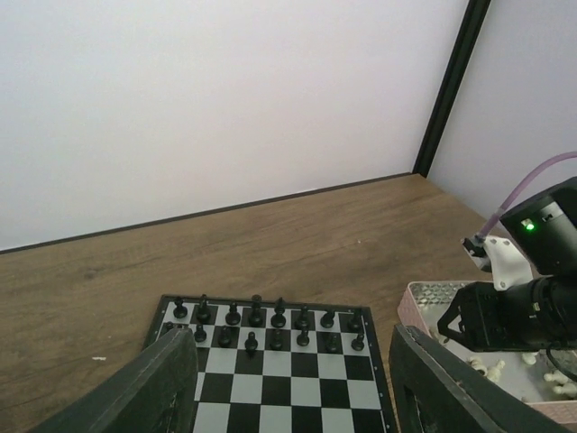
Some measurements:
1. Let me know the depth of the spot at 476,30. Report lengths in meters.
Depth: 0.717 m.
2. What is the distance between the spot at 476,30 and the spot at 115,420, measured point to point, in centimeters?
They're about 88.3 cm apart.
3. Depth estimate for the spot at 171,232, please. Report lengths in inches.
About 23.6 in from the camera.
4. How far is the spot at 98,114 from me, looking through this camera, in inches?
That's 20.0 in.
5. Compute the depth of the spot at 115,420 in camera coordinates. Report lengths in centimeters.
Maybe 5.5 cm.
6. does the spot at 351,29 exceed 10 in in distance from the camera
Yep
